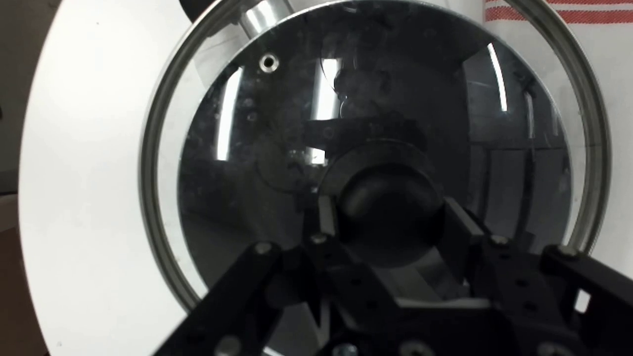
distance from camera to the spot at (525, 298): 0.091 metres.
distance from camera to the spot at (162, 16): 0.323 metres.
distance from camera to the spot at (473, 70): 0.196 metres.
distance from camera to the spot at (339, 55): 0.194 metres.
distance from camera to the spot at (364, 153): 0.171 metres.
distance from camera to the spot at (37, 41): 1.086 metres.
